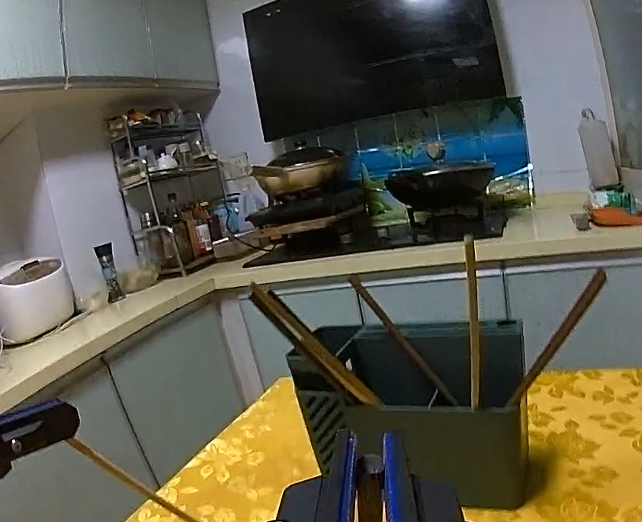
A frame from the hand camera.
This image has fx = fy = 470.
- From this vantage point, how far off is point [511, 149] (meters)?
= 1.445
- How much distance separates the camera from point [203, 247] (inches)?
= 64.8
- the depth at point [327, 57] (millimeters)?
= 1484
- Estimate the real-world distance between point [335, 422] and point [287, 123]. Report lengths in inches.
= 52.9
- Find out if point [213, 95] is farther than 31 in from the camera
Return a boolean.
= True
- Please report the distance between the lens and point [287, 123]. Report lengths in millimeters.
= 1599
